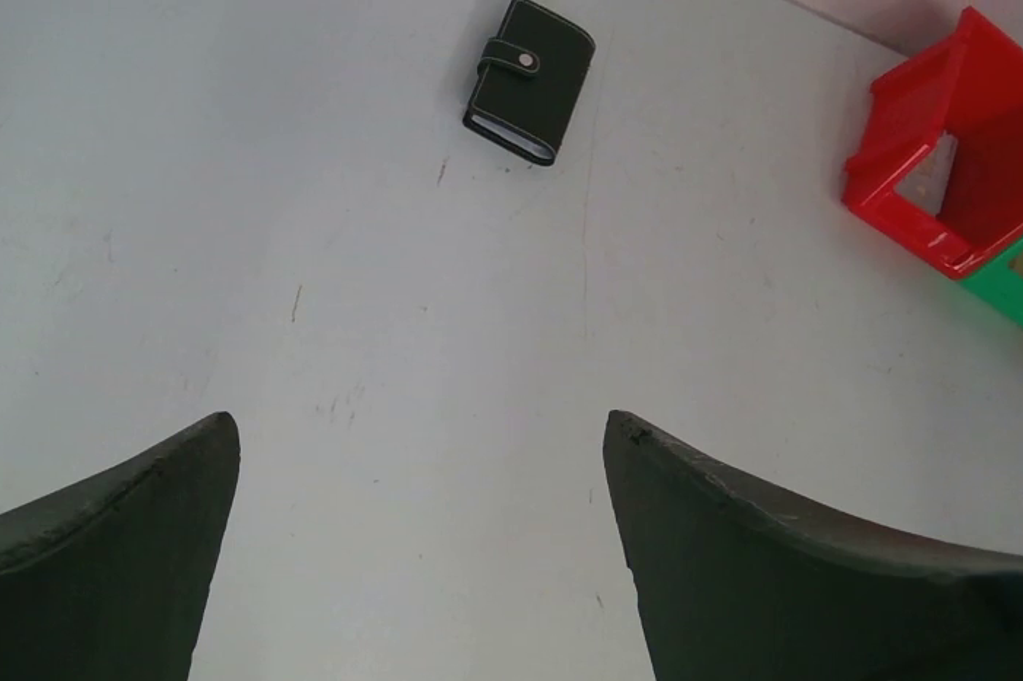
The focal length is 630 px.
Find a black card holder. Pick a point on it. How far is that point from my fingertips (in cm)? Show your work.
Where the fingertips would meet: at (419, 426), depth ~ 14.9 cm
Black card holder: at (540, 50), depth ~ 45.3 cm
Ahead = object depth - fingertip depth = 45.3 - 14.9 = 30.4 cm
Right of the fingertips ~ 8.5 cm
Down from the fingertips ~ -23.6 cm
Distance = sqrt(ahead**2 + right**2 + down**2) = sqrt(30.4**2 + 8.5**2 + (-23.6)**2) = 39.4 cm
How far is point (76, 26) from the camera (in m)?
0.393
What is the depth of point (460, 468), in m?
0.418
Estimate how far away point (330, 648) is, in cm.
38.0
